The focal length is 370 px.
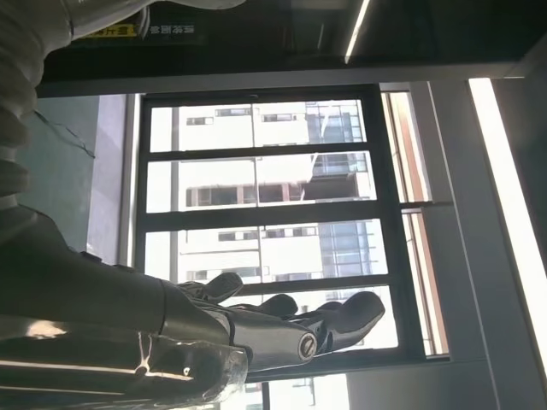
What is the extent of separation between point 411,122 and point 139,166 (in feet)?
7.15

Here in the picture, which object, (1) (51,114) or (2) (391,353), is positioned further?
(2) (391,353)

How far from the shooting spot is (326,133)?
289.9 cm

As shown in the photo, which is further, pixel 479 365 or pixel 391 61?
pixel 479 365

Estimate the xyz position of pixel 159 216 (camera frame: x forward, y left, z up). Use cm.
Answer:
(267.5, 82.1, -8.4)

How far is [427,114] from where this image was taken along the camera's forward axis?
9.277 ft

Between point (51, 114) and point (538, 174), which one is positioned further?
point (538, 174)

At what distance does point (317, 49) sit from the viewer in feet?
1.63

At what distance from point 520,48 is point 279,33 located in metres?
0.33

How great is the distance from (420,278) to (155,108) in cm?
239.7

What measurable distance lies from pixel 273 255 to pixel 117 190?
1162 millimetres

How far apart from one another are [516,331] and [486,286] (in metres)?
0.29

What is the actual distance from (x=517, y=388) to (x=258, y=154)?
7.278ft

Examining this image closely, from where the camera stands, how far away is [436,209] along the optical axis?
2576mm

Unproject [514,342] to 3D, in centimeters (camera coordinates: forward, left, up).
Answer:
(207.6, -140.5, -79.9)

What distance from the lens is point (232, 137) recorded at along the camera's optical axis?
114.12 inches

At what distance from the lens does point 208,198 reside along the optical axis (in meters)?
2.72

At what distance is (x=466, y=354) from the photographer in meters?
2.21

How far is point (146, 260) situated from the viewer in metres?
2.56

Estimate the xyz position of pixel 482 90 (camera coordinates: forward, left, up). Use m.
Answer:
(2.054, -1.188, 0.654)

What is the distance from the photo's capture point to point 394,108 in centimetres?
304.9
